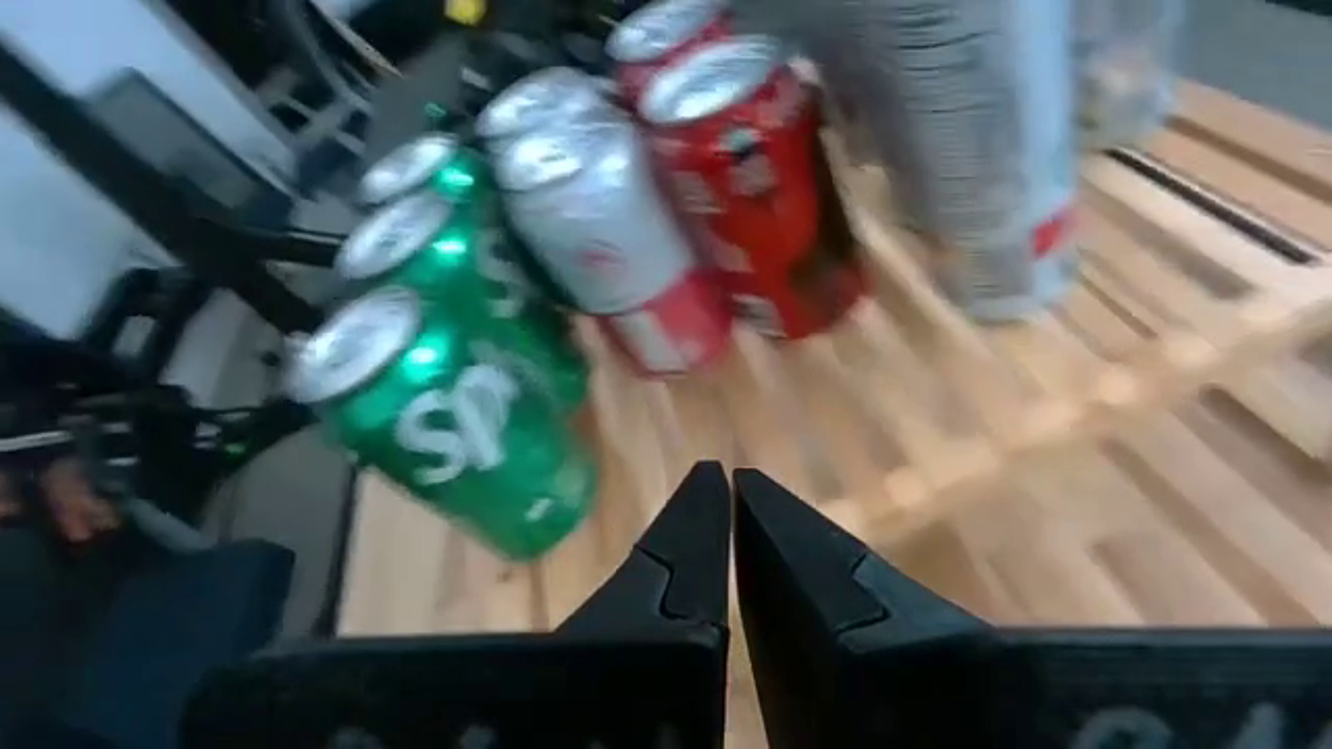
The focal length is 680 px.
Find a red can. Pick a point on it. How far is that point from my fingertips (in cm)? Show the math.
Where the fingertips would meet: pixel (745, 487), depth ≈ 10.9 cm
Red can: pixel (729, 107), depth ≈ 23.6 cm
Forward = object depth − fingertip depth = 23.6 − 10.9 = 12.7 cm
Right of the fingertips ≈ 0.7 cm
Down from the fingertips ≈ -11.2 cm
Distance = √(forward² + right² + down²) = √(12.7² + 0.7² + (-11.2)²) = 16.9 cm
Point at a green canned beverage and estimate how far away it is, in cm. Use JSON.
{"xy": [427, 246], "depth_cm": 27.5}
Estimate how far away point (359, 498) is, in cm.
70.3
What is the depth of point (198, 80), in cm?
297.1
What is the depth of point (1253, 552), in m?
0.33
